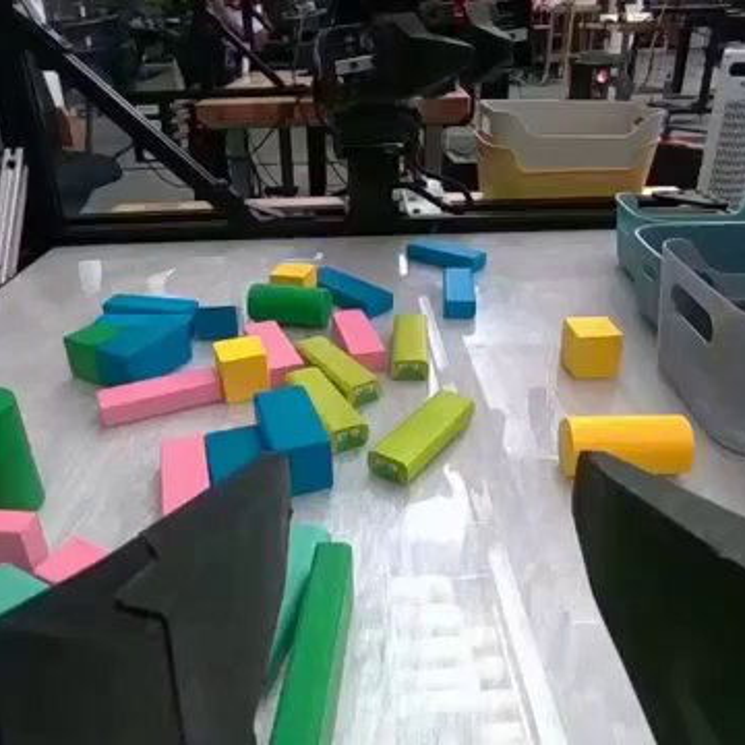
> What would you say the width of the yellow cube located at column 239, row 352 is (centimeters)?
3.1 centimeters.
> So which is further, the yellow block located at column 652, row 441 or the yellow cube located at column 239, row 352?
The yellow cube.
